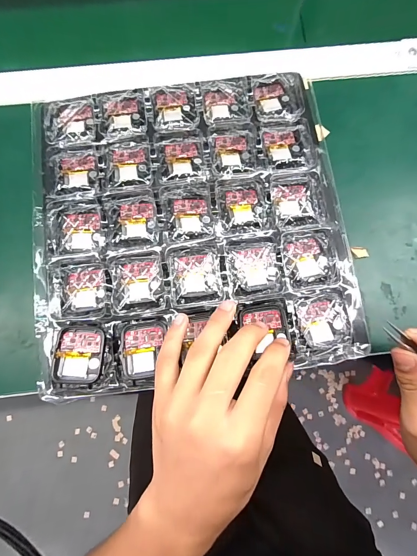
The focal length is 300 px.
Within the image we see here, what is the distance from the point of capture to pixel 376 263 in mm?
293

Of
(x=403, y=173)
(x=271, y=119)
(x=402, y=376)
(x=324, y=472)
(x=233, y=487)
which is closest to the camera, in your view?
(x=233, y=487)

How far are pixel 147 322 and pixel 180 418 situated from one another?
8.6 centimetres

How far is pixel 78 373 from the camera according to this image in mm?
231

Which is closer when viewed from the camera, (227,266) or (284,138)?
(227,266)

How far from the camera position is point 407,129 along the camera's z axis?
32.6 cm

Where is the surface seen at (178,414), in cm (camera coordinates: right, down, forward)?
(-1.9, 8.7, 18.9)

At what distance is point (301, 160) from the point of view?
0.273 meters

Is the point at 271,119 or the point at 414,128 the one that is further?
the point at 414,128

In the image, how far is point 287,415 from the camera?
427mm

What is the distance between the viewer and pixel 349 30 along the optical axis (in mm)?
782

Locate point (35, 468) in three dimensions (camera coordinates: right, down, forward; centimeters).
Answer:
(-51.3, 56.7, 88.3)

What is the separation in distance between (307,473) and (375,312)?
0.827ft

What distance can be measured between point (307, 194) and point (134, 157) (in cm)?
16.6

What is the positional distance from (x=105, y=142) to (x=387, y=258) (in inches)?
11.65

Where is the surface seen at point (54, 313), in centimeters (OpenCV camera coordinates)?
(-13.0, 3.0, 25.2)

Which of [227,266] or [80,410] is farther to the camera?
[80,410]

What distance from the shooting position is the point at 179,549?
198 mm

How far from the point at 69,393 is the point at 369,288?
0.283 metres

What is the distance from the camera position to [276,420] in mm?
212

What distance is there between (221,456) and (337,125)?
1.135 feet

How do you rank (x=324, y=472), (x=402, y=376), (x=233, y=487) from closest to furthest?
1. (x=233, y=487)
2. (x=402, y=376)
3. (x=324, y=472)

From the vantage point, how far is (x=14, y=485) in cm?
87.3
